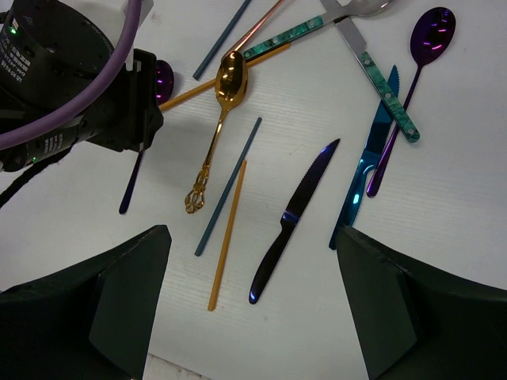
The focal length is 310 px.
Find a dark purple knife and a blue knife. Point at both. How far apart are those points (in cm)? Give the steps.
Dark purple knife: at (291, 214), depth ≈ 36.0 cm
Blue knife: at (358, 180), depth ≈ 34.3 cm
Difference in the image plane ≈ 8.1 cm
Depth difference = 36.0 - 34.3 = 1.7 cm
Distance = √(difference in the image plane² + depth difference²) = √(8.1² + 1.7²) = 8.3 cm
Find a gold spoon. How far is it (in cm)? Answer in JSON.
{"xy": [221, 103], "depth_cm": 38.1}
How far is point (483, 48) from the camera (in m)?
0.323
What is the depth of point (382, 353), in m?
0.094
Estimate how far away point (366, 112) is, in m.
0.348
